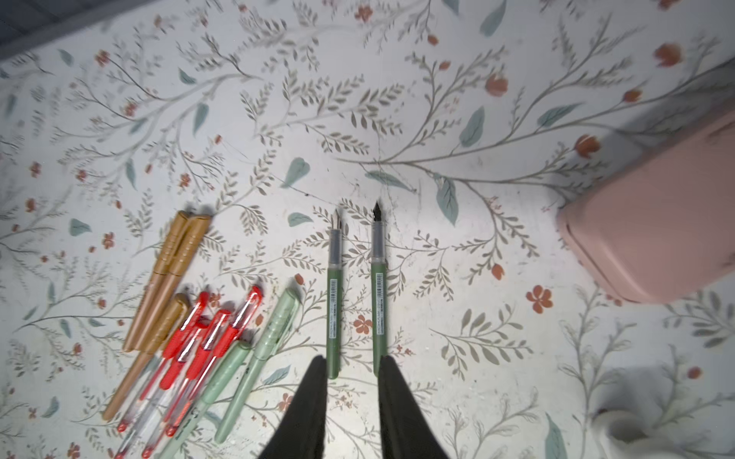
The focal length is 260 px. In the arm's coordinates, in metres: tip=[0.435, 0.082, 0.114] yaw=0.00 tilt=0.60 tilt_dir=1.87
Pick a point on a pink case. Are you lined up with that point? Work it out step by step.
Pink case: at (655, 230)
Going straight down, the gripper lands at: (384, 312)
Offset right in the image ≈ 0.155 m
Offset up in the image ≈ 0.054 m
Image right, in the arm's axes = (cos(yaw), sin(yaw)) = (cos(0.00), sin(0.00)) = (1.000, 0.000)
Image up, in the arm's axes = (-sin(yaw), cos(yaw)) = (0.000, 1.000)
Move = offset right × image right + offset up × image up = 0.155 × (1.000, 0.000) + 0.054 × (0.000, 1.000) = (0.155, 0.054) m
New position = tip + move = (0.435, 0.082) + (0.155, 0.054) = (0.590, 0.136) m
Length of the move = √(0.155² + 0.054²) = 0.164 m
Lined up (within 0.02 m)? 0.164 ≥ 0.02, so no
